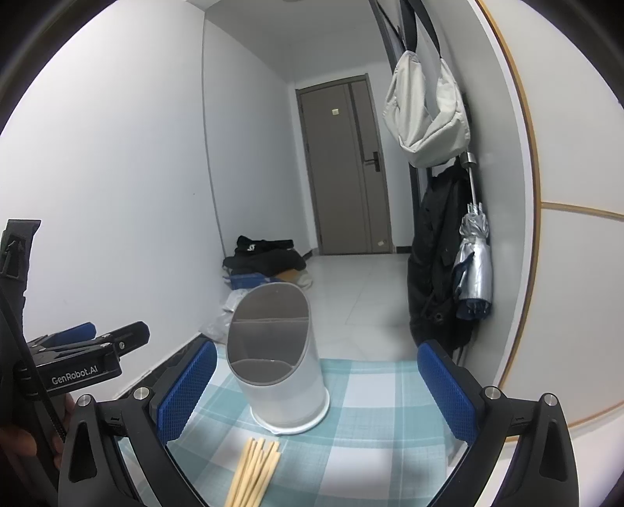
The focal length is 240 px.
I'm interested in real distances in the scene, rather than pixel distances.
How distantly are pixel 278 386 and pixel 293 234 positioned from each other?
226.1cm

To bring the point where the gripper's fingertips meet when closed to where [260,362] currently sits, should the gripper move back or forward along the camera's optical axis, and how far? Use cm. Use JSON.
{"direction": "forward", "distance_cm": 13.3}

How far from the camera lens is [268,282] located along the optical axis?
4.779 feet

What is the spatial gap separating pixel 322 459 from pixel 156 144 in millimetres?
1403

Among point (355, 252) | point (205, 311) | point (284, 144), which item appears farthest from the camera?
point (355, 252)

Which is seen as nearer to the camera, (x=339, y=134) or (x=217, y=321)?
(x=217, y=321)

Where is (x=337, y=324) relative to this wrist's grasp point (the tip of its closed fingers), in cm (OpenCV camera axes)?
(10.2, 27.3, 122.1)

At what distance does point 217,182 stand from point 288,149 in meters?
1.193

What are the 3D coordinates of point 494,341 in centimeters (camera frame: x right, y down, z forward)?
(33.8, 13.7, 35.7)

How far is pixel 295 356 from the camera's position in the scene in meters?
0.291

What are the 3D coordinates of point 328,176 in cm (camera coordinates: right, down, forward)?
(10.9, -104.6, 252.3)

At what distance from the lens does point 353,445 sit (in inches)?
9.44

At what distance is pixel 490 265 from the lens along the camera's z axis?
0.384 m

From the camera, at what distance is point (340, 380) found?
0.367m

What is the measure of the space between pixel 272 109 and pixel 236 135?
75.1 centimetres

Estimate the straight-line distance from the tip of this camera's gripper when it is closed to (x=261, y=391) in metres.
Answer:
0.160

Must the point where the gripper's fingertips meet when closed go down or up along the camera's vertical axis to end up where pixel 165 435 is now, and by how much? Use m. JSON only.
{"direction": "down", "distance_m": 0.019}

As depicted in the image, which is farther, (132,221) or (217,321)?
(217,321)

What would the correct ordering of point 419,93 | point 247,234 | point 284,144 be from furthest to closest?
point 284,144, point 247,234, point 419,93

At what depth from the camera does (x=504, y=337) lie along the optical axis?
1.035 feet

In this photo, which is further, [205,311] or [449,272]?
[205,311]

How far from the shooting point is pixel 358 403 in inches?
12.17

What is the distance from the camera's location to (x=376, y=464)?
20.5 cm

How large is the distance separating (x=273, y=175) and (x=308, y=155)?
0.694 m

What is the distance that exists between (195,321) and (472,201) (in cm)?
138.0

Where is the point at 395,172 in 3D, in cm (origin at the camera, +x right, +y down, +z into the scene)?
(79.2, -101.0, 225.8)

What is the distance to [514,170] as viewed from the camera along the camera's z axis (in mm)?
240
